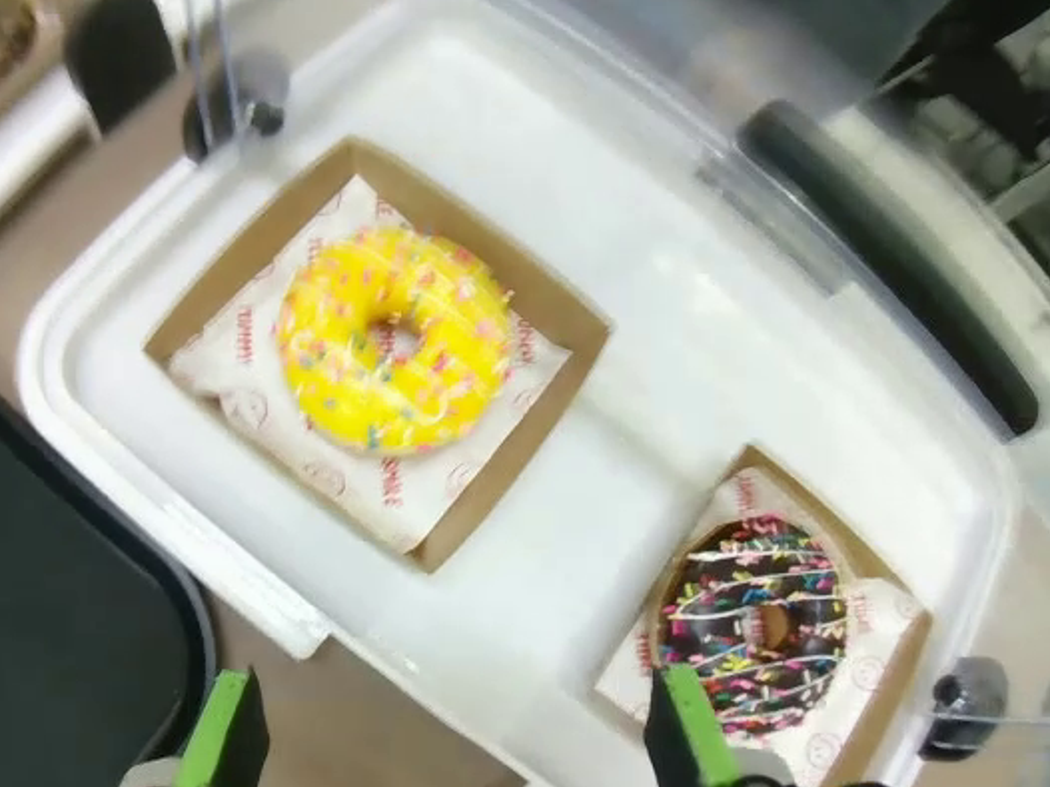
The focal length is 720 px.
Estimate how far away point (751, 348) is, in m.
0.33
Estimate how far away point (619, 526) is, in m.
0.30
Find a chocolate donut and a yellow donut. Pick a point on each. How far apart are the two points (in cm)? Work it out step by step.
Chocolate donut: pixel (753, 614), depth ≈ 26.0 cm
Yellow donut: pixel (390, 406), depth ≈ 26.2 cm
Offset across the image ≈ 16.3 cm
Depth offset = 26.2 - 26.0 = 0.2 cm
Straight-line distance = √(offset across the image² + depth offset²) = √(16.3² + 0.2²) = 16.3 cm
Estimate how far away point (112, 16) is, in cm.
25.3
